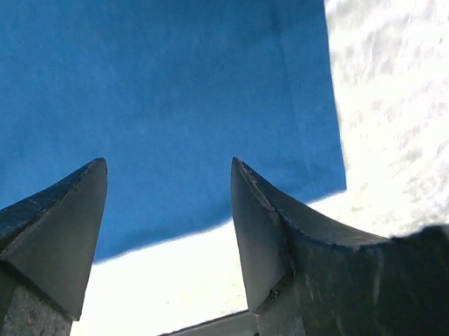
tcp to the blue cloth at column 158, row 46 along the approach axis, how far 0.066 m
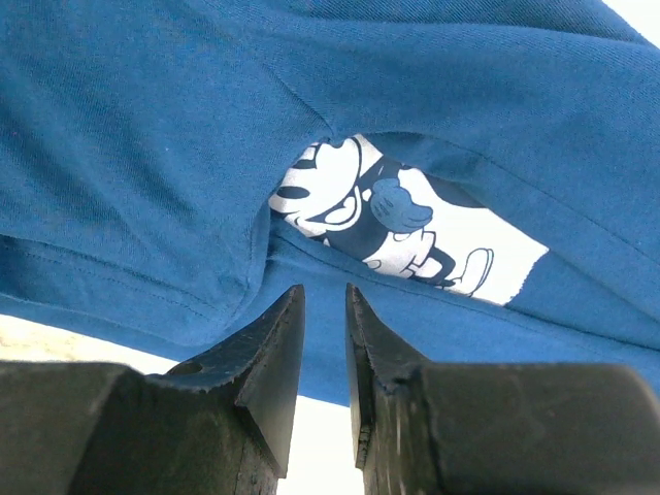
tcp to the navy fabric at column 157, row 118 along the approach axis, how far 0.045 m
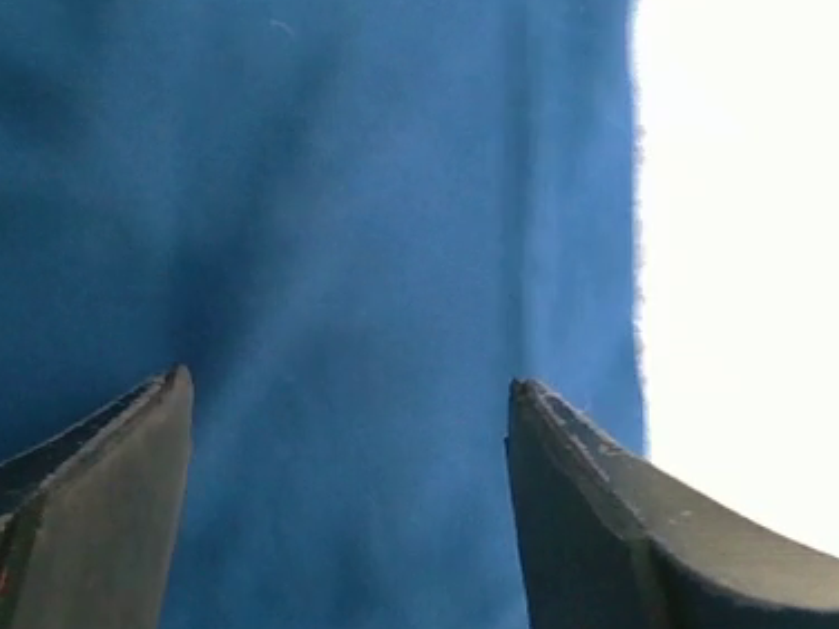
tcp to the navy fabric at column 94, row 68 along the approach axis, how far 0.042 m
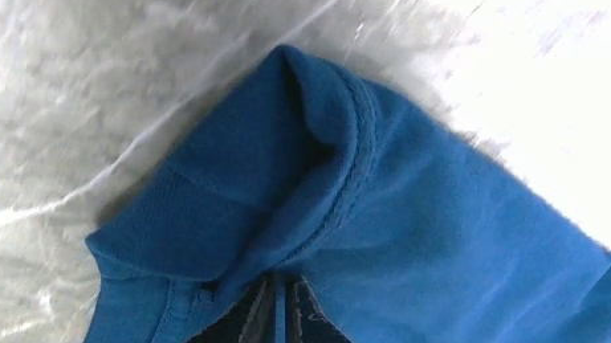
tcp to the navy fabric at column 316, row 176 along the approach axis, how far 0.009 m
